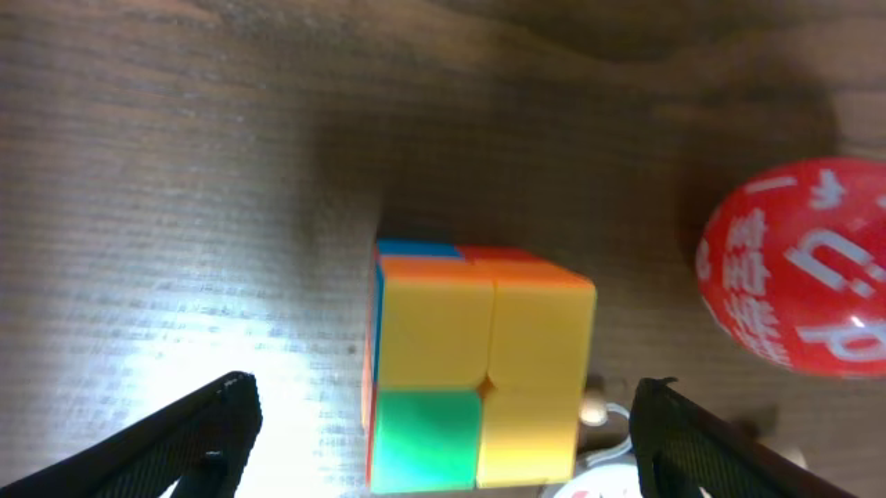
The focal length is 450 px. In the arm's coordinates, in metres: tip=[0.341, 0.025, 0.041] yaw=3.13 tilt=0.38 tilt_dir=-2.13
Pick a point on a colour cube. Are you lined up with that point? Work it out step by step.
Colour cube: at (478, 338)
Going straight down, the gripper lands at: (436, 407)
Offset right in the image ≈ 0.010 m
Offset up in the image ≈ 0.014 m
Image right, in the arm's axes = (cos(yaw), sin(yaw)) = (cos(3.13), sin(3.13)) = (-1.000, 0.012)
Image up, in the arm's axes = (-sin(yaw), cos(yaw)) = (-0.012, -1.000)
Move = offset right × image right + offset up × image up = 0.010 × (-1.000, 0.012) + 0.014 × (-0.012, -1.000) = (-0.010, -0.014) m
New position = tip + move = (0.341, 0.025) + (-0.010, -0.014) = (0.331, 0.011) m
Distance to move = √((-0.010)² + (-0.014)²) = 0.017 m
Lined up (within 0.02 m)? 0.017 < 0.02, so yes
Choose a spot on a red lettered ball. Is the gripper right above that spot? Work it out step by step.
Red lettered ball: at (792, 246)
Going straight down, the gripper lands at: (436, 407)
Offset right in the image ≈ 0.093 m
Offset up in the image ≈ 0.033 m
Image right, in the arm's axes = (cos(yaw), sin(yaw)) = (cos(3.13), sin(3.13)) = (-1.000, 0.012)
Image up, in the arm's axes = (-sin(yaw), cos(yaw)) = (-0.012, -1.000)
Move = offset right × image right + offset up × image up = 0.093 × (-1.000, 0.012) + 0.033 × (-0.012, -1.000) = (-0.093, -0.032) m
New position = tip + move = (0.341, 0.025) + (-0.093, -0.032) = (0.248, -0.007) m
Distance to move = √((-0.093)² + (-0.032)²) = 0.098 m
Lined up (within 0.02 m)? 0.098 ≥ 0.02, so no
